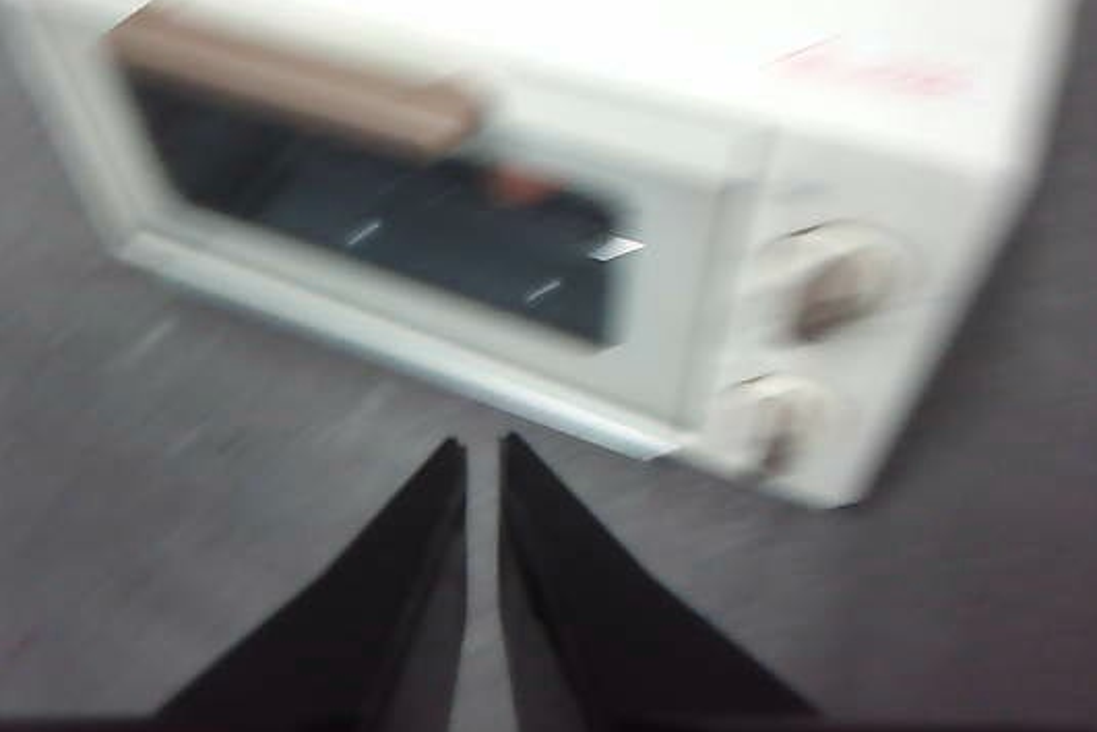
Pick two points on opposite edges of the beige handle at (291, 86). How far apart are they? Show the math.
Physical span ≈ 2.1 cm
Endpoints: (283, 118), (300, 54)
Span in the image = √((300 - 283)² + (118 - 54)²) = 66 px
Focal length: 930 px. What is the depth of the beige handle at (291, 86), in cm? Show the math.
Depth = focal length · physical span / span in the image = 930 · 2.1 / 66 = 29.6 cm
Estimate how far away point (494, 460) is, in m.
0.410
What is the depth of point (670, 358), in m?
0.342
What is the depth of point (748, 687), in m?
0.069
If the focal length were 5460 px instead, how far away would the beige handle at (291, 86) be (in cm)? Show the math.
Depth = focal length · physical span / span in the image = 5460 · 2.1 / 66 = 173.7 cm
